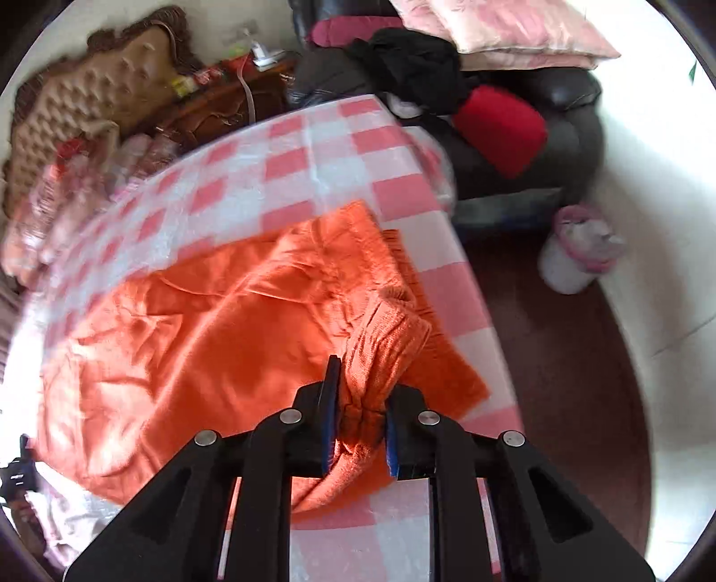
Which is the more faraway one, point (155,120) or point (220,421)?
Point (155,120).
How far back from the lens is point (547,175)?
About 560 mm.
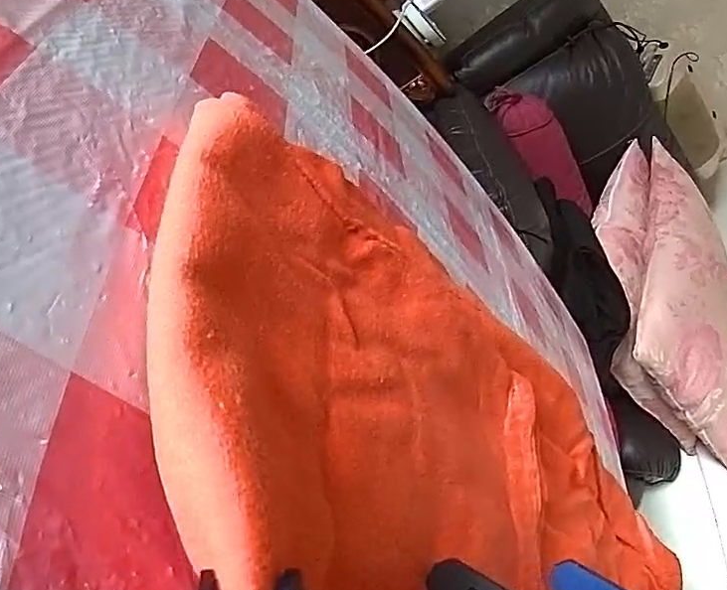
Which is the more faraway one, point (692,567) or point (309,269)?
Point (692,567).
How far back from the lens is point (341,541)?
About 157 mm.
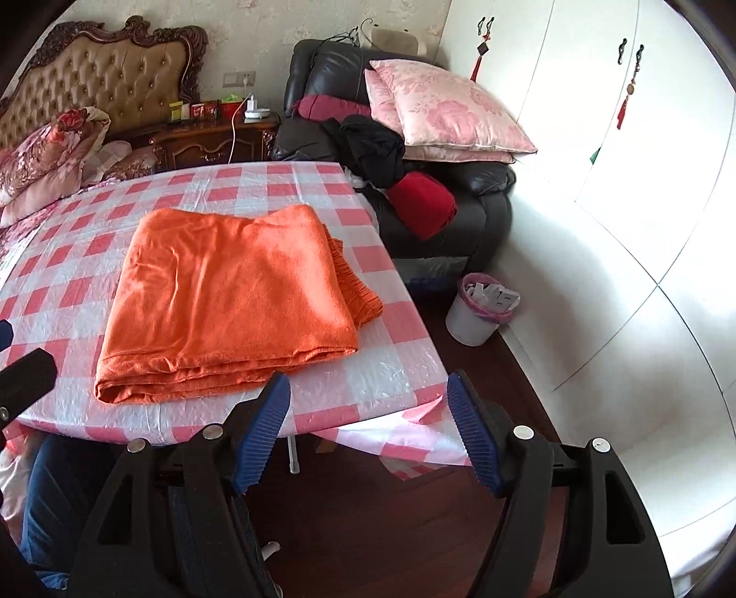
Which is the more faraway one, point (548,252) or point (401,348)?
Point (548,252).
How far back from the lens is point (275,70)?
About 1019 mm.
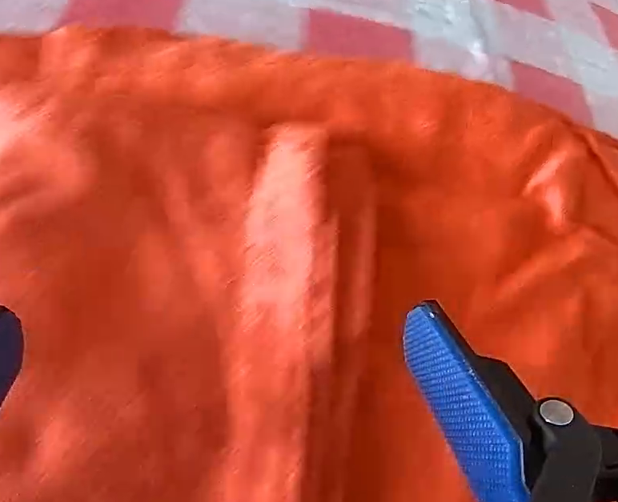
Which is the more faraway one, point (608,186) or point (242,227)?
Point (608,186).
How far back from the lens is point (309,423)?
About 130 mm.
